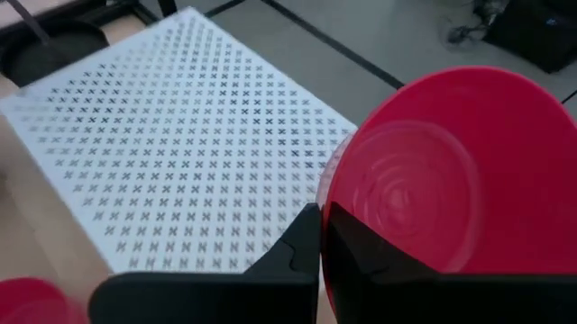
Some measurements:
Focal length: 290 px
Input: How far back from the lens is pixel (169, 106) (inches)? A rough figure will do. Return JSON.
Output: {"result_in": 11}
Input: which one is more distant pixel (99, 49) or the rack at (181, 145)
Return JSON.
Output: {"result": "pixel (99, 49)"}
Input: Could you estimate how far pixel (32, 67) is from the camera (inches)? A rough figure will do. Return JSON.
Output: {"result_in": 14}
Input: Work out how far the rack at (181, 145) is from pixel (169, 106). Measure in inches. A rough figure will do. Return JSON.
Output: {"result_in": 2}
Input: Is it the case that pixel (233, 75) is closer to the camera than pixel (374, 157)? Return JSON.
Output: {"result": false}
